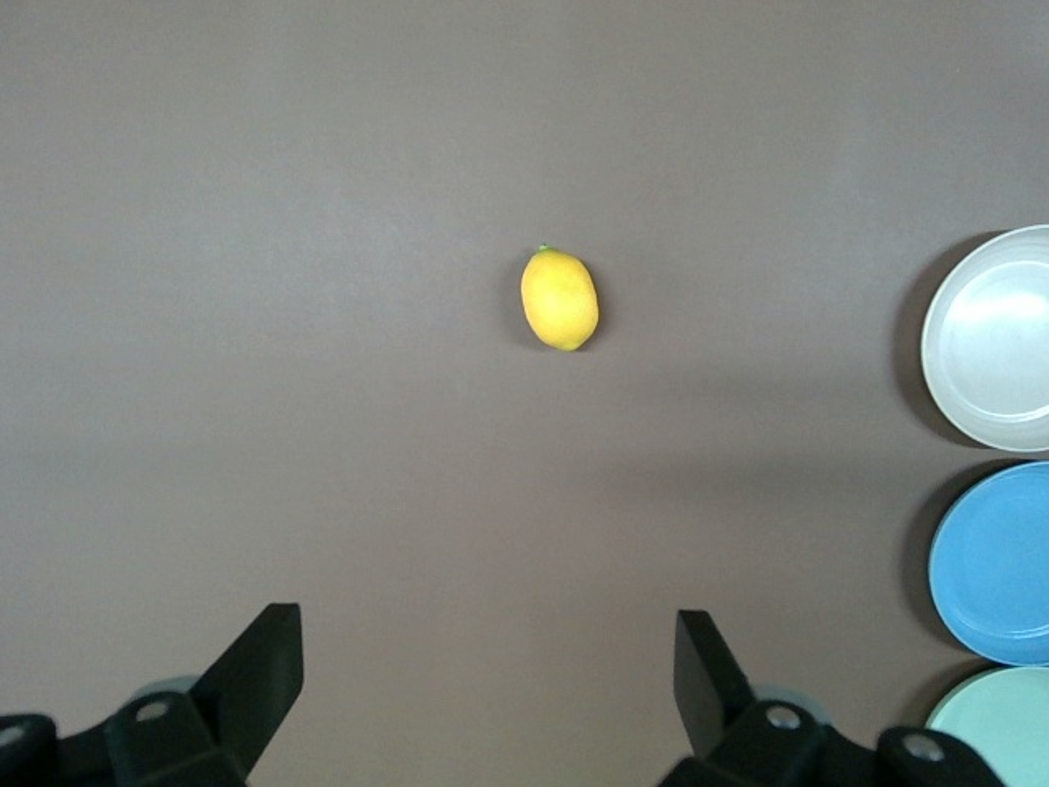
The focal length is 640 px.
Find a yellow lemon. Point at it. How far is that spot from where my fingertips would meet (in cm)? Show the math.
Where the fingertips would meet: pixel (489, 640), depth ~ 16.4 cm
Yellow lemon: pixel (559, 295), depth ~ 52.4 cm
Forward = object depth - fingertip depth = 52.4 - 16.4 = 36.0 cm
Right of the fingertips ~ 3.5 cm
Down from the fingertips ~ -14.8 cm
Straight-line distance = sqrt(forward**2 + right**2 + down**2) = sqrt(36.0**2 + 3.5**2 + (-14.8)**2) = 39.1 cm
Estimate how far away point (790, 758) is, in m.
0.095
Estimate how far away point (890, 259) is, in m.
0.568
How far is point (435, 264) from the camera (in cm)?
58.0
